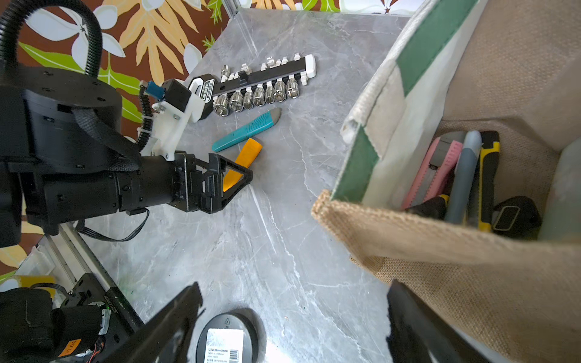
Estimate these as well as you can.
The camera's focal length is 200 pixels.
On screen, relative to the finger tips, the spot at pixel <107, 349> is lower.
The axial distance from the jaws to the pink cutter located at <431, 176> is 18 cm.
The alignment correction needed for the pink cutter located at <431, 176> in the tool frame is 18 cm right and 3 cm down.
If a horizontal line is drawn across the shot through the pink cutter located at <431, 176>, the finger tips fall below it.
